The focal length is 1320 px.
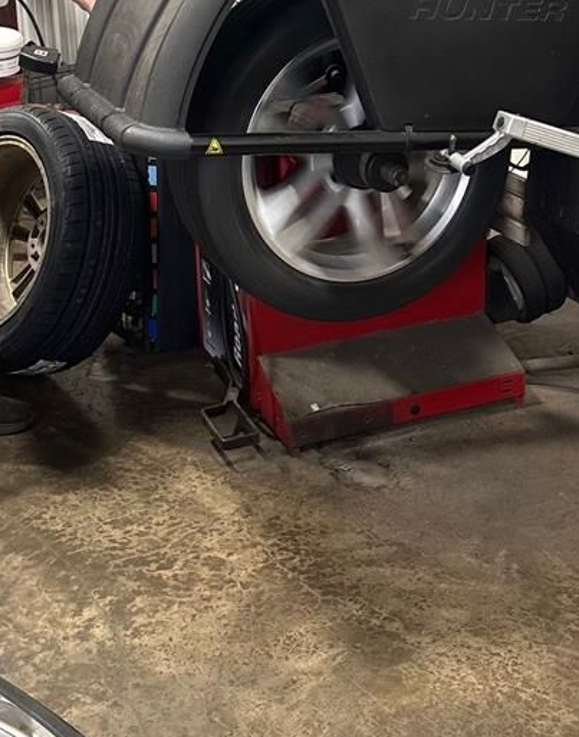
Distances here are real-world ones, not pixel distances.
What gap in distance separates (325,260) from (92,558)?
2.38 ft

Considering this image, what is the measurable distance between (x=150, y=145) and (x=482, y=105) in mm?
605

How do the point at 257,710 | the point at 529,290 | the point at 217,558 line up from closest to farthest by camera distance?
the point at 257,710
the point at 217,558
the point at 529,290

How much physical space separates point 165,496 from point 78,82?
0.84 m

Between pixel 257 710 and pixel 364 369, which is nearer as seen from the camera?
pixel 257 710

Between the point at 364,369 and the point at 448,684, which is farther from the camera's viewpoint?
the point at 364,369

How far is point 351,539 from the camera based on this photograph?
2538mm

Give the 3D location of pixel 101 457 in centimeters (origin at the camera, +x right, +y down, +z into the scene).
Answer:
(-40, 19, 284)

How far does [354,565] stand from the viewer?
2457 mm

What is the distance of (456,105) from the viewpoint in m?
2.31

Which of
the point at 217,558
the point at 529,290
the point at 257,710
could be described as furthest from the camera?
the point at 529,290

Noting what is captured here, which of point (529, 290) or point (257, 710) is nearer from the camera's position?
point (257, 710)

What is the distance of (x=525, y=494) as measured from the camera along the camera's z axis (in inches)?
106

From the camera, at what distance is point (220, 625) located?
7.49 ft

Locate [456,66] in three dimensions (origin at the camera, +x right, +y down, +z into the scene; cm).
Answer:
(29, -52, 227)

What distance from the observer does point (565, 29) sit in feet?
7.62

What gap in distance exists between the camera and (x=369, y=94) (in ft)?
7.32

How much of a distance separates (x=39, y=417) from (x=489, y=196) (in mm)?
1128

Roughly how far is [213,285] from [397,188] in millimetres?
622

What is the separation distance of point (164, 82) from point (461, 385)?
111 cm

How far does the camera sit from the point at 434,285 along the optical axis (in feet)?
9.16

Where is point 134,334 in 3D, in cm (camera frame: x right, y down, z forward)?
(-39, -9, 332)

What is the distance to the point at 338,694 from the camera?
2124 mm
